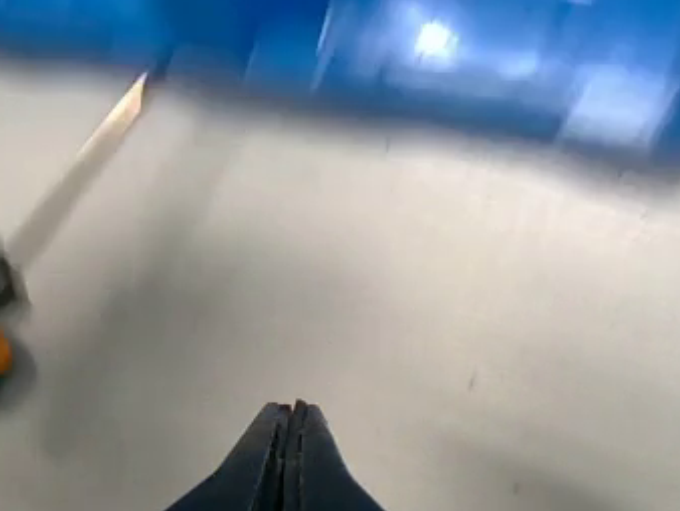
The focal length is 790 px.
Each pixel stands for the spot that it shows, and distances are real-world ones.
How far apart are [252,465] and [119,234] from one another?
0.814ft

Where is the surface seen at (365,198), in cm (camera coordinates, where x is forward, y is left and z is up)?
(30.2, -0.9, 2.1)

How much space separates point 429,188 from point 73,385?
0.181 meters

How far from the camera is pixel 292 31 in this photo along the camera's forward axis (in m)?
0.294

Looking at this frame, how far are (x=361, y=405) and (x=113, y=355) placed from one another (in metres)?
0.114

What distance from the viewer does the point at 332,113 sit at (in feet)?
1.004

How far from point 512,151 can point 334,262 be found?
0.253 feet

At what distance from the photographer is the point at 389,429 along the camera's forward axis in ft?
0.982

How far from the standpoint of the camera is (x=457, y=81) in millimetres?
288

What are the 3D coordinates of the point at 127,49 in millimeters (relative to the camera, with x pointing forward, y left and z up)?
(333, 88, 85)

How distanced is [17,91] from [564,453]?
27.6 centimetres

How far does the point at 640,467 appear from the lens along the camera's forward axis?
269mm

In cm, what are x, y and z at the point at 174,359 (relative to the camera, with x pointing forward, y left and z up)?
(33.0, 7.0, -4.4)

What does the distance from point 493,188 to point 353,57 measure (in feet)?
0.236

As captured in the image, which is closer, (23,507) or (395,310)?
(395,310)

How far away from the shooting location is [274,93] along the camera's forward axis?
0.313 m

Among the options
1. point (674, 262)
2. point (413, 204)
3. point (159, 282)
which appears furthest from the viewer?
point (159, 282)

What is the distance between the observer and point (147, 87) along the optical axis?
1.088 ft

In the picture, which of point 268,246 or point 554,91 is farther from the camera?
point 268,246

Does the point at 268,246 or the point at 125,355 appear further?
the point at 125,355

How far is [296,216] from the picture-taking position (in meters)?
0.311

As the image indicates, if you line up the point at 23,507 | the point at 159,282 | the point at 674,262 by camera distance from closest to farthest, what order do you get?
the point at 674,262 → the point at 159,282 → the point at 23,507

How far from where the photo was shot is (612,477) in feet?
0.893
